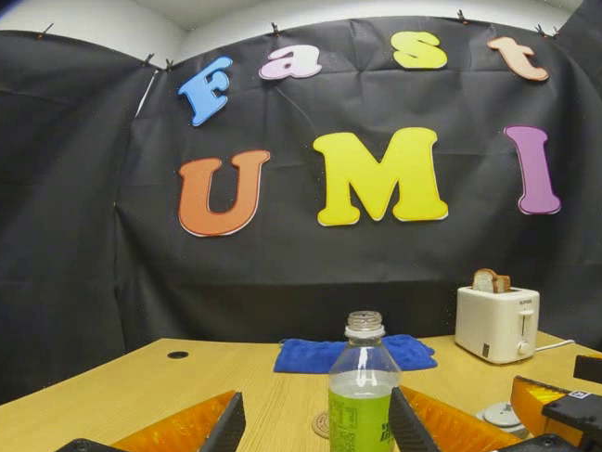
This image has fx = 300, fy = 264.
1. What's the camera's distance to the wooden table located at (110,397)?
The distance from the camera to the wooden table located at (110,397) is 33.4 cm.
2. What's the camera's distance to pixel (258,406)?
The distance from the camera to pixel (258,406) is 35.2 cm.
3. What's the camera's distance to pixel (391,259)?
The distance from the camera to pixel (391,259) is 66.8 cm.
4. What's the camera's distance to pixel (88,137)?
The distance from the camera to pixel (88,137) is 78.1 cm.
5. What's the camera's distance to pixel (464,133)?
The distance from the camera to pixel (464,133) is 68.8 cm.
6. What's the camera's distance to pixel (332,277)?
The distance from the camera to pixel (332,277) is 69.0 cm.
